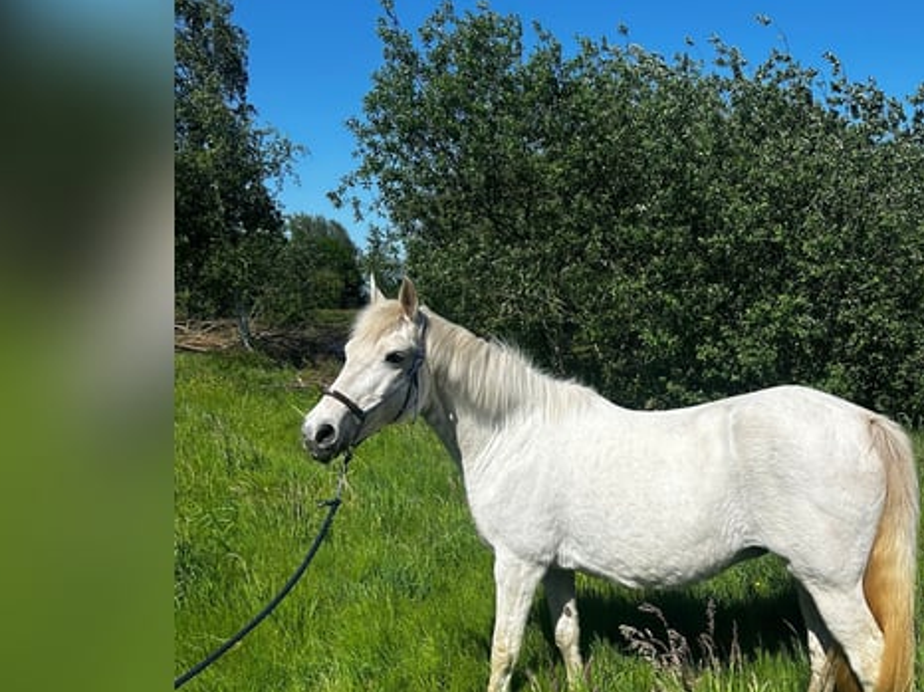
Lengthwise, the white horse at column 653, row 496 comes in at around 2.06 m.
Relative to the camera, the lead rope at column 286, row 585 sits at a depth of 3.14 m.
